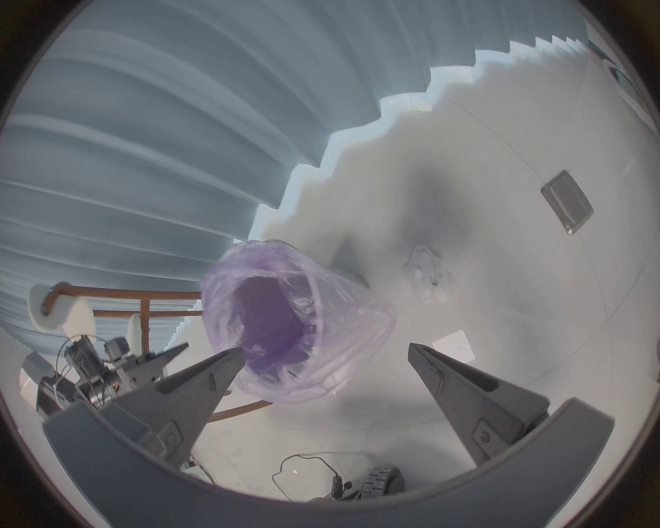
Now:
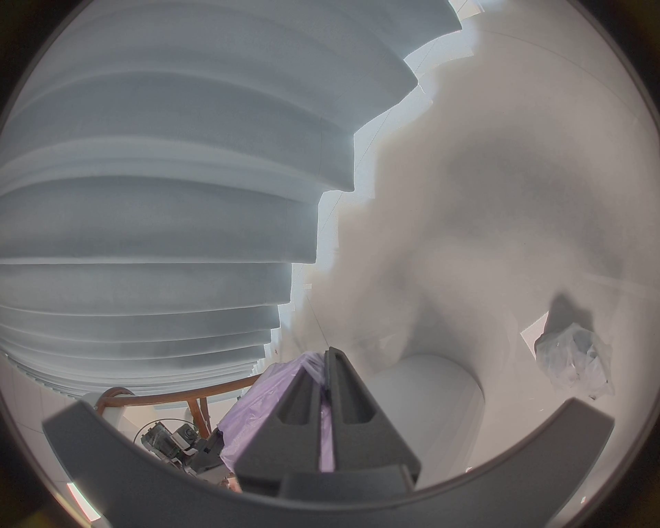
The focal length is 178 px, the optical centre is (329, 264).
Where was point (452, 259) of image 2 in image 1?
[364, 215]
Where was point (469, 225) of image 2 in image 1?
[377, 199]
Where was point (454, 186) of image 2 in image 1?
[376, 178]
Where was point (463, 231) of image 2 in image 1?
[373, 201]
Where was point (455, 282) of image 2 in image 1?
[363, 227]
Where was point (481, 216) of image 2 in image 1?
[385, 195]
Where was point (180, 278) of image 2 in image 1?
[172, 190]
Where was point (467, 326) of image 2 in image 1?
[365, 252]
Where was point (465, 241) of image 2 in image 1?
[373, 206]
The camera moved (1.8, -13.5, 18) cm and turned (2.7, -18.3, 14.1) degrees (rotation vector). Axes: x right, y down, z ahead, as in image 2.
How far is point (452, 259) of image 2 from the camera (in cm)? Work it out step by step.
In image 1: (364, 215)
Lens distortion: too large to triangulate
Estimated depth ≈ 22.2 cm
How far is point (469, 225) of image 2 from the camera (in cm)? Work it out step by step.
In image 1: (377, 199)
Lens distortion: too large to triangulate
Estimated depth ≈ 20.1 cm
